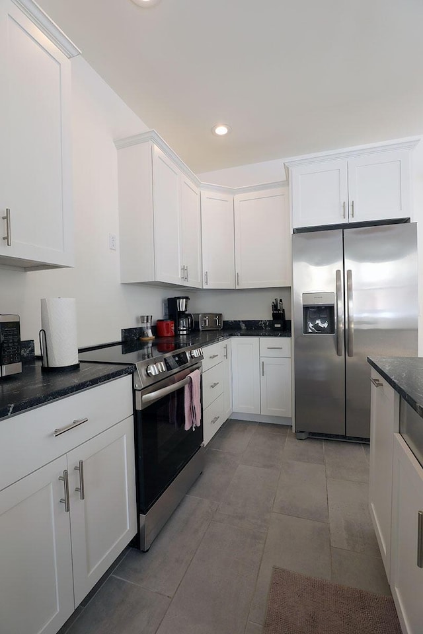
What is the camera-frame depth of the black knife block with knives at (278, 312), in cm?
317.6
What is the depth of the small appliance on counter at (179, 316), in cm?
288.9
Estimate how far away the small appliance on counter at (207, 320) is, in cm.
324.4
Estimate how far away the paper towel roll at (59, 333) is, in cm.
129.9
